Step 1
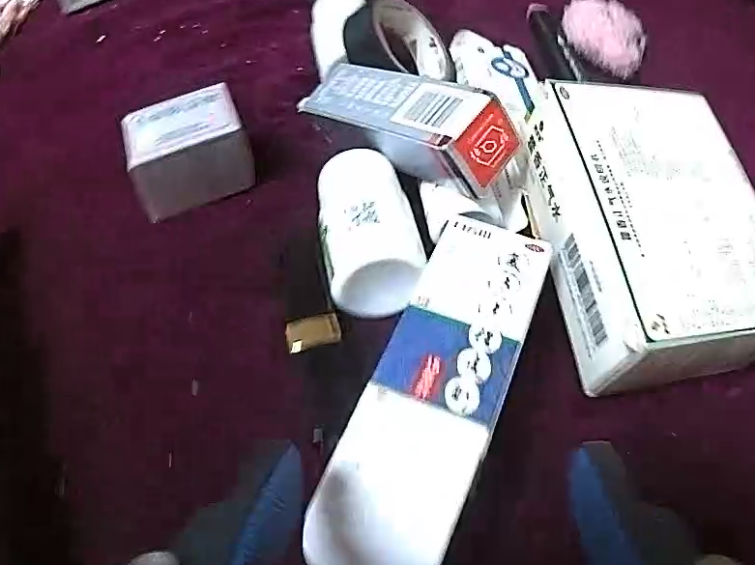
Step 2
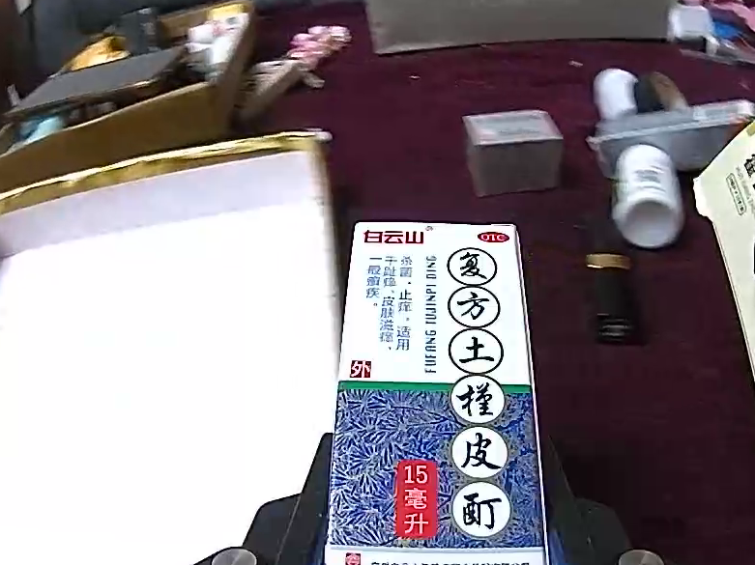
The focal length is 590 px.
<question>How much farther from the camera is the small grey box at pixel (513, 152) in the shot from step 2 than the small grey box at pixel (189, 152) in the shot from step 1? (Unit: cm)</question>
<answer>10.0</answer>
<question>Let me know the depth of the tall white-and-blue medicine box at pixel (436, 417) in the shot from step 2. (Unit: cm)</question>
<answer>10.1</answer>
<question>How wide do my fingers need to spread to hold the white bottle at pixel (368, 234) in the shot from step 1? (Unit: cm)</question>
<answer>3.4</answer>
